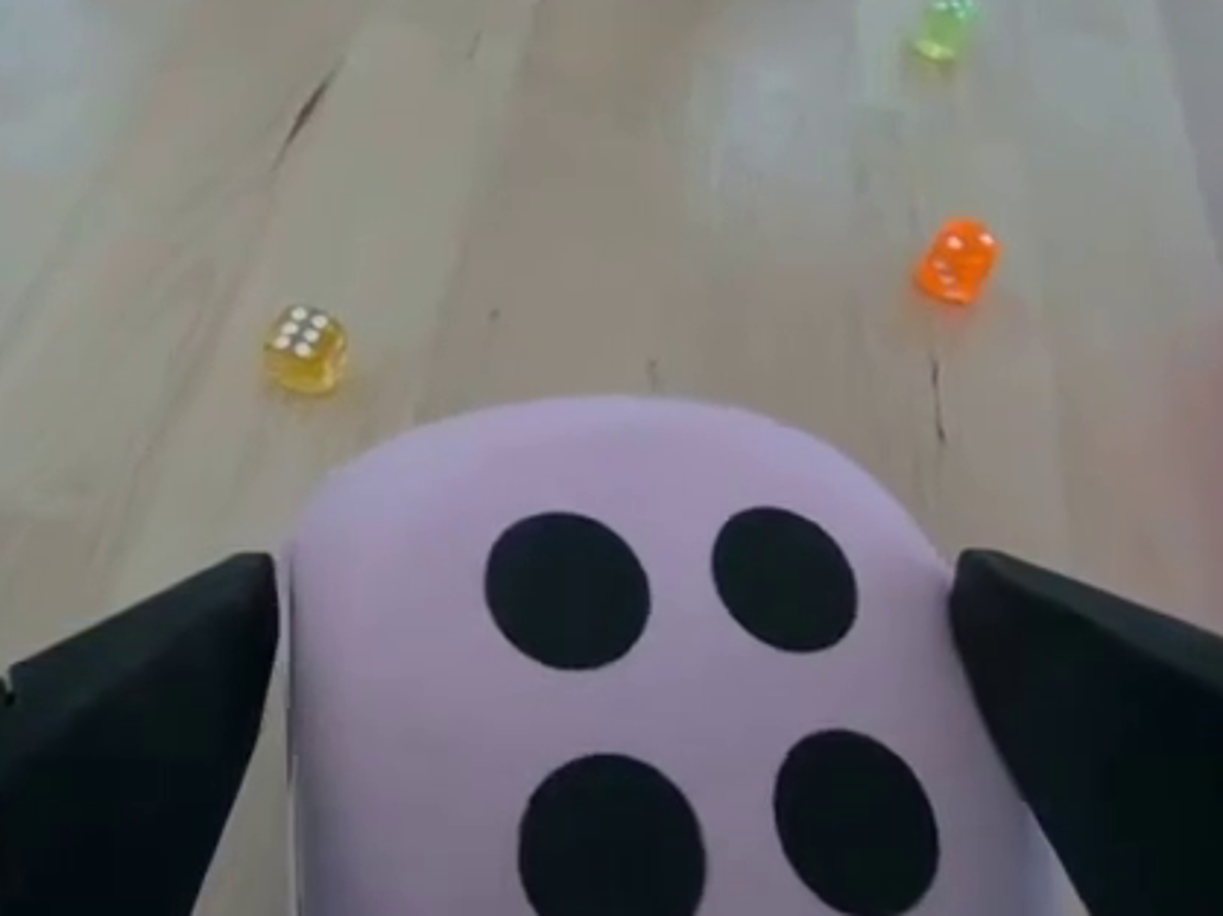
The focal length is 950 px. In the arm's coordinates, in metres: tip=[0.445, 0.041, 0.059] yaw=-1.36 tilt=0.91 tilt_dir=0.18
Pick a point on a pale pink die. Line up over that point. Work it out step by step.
Pale pink die: pixel (662, 677)
Spot straight below the gripper: (626, 599)
Offset right in the picture ≈ 0.002 m
Offset up in the picture ≈ -0.012 m
Picture right, in the arm's axes = (cos(yaw), sin(yaw)) = (cos(-1.36), sin(-1.36)) = (0.209, -0.978)
Picture up, in the arm's axes = (-sin(yaw), cos(yaw)) = (0.978, 0.209)
Move = offset right · picture right + offset up · picture up = 0.002 · (0.209, -0.978) + (-0.012) · (0.978, 0.209) = (-0.011, -0.004) m
New position = tip + move = (0.445, 0.041) + (-0.011, -0.004) = (0.434, 0.037) m
Length of the move = √((-0.011)² + (-0.004)²) = 0.012 m
Lined up to begin with (within 0.02 m)? 0.012 < 0.02, so yes
